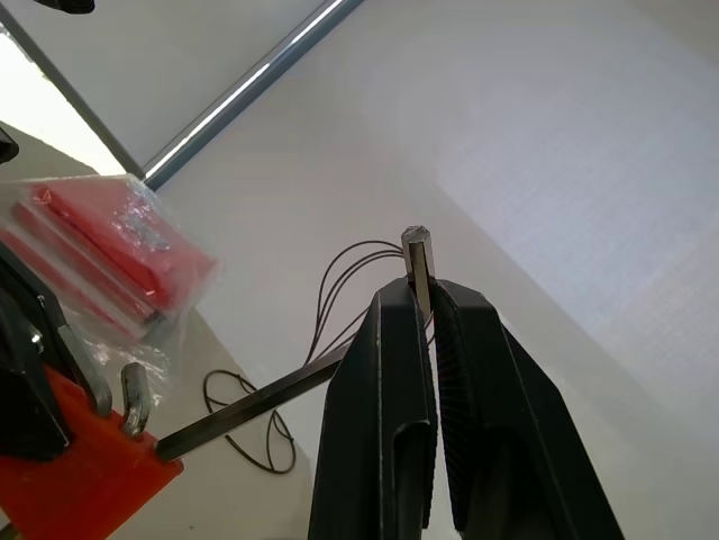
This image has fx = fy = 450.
**Question:** How far does the camera sit from the surface at (x=580, y=142), in mm?
**Answer:** ~789mm

**Question:** Relative to the surface at (x=249, y=399), how far back does the surface at (x=616, y=304) sit, in mm?
**Answer:** ~594mm

**Question:** In the actual world, the surface at (x=223, y=97) is how far from the surface at (x=374, y=72), in mm?
**Answer:** ~334mm

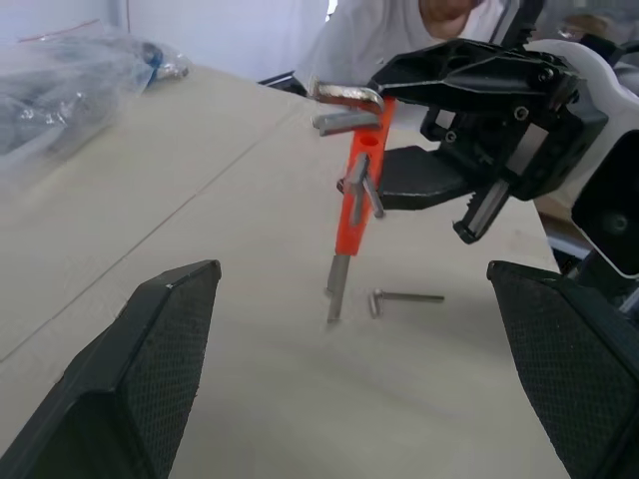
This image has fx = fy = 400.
**Question:** How far does the camera sit from the surface at (x=141, y=257), in mm?
**Answer:** ~308mm

**Question:** Relative to the surface at (x=590, y=321), how far back does the surface at (x=361, y=116) sit, in mm?
**Answer:** ~34mm

**Question:** In the actual world, the surface at (x=590, y=321) is how far from the surface at (x=464, y=68), in mm?
**Answer:** ~86mm

